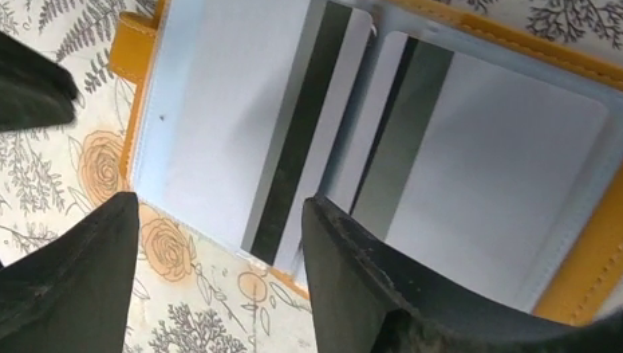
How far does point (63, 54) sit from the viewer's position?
0.235 m

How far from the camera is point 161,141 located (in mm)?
198

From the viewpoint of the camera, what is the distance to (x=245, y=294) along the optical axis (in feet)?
0.711

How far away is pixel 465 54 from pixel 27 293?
0.114 m

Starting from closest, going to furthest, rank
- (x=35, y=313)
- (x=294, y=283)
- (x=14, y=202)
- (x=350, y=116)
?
(x=35, y=313) < (x=350, y=116) < (x=294, y=283) < (x=14, y=202)

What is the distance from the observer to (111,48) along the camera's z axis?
202mm

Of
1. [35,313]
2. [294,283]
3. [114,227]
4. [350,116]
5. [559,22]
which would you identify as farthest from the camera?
[294,283]

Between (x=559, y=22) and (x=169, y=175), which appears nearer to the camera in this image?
(x=559, y=22)

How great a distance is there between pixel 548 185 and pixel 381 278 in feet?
0.247

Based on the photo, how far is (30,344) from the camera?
65mm

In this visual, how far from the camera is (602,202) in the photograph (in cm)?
14.5

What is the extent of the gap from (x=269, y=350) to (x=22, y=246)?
155 millimetres

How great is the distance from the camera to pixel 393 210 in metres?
0.168

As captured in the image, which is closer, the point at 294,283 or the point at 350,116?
the point at 350,116

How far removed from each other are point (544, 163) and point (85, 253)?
0.356 ft

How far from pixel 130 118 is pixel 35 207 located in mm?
97

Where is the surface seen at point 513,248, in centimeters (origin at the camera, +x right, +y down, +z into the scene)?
(5.1, 1.8, 15.9)

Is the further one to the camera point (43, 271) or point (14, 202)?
point (14, 202)

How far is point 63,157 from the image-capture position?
0.253 meters

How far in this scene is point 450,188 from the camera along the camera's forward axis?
159mm

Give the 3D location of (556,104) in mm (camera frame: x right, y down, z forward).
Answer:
(56, -17, 143)

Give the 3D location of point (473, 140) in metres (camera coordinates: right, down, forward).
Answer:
(0.040, -0.009, 0.152)
